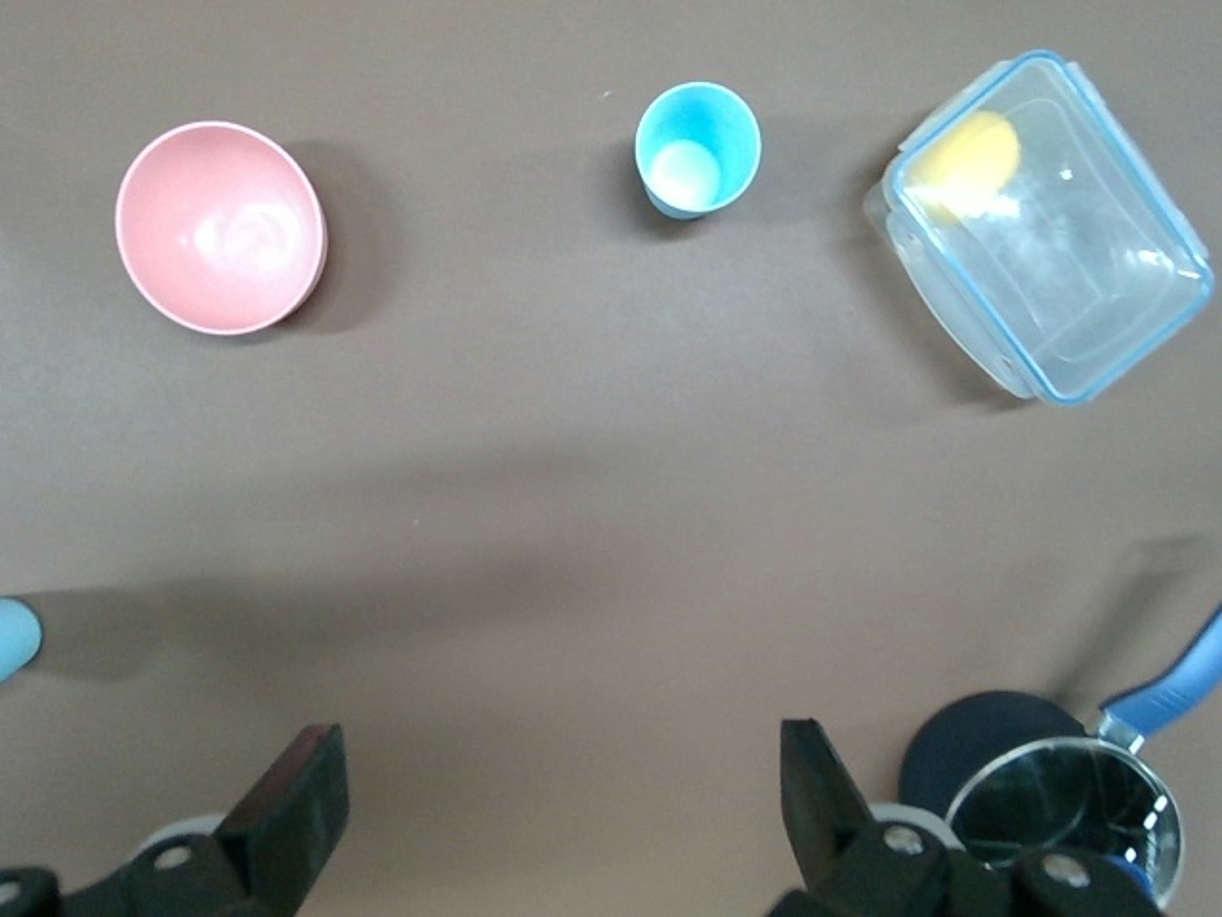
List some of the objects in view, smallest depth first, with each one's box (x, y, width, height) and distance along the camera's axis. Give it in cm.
1. yellow lemon: [907, 111, 115, 113], 47.5 cm
2. clear plastic food container: [865, 52, 349, 353], 48.0 cm
3. pink bowl: [116, 122, 211, 212], 51.7 cm
4. blue cup: [636, 82, 126, 138], 51.9 cm
5. pot with blue handle: [899, 608, 323, 299], 54.1 cm
6. light blue cylindrical object: [0, 598, 42, 84], 54.5 cm

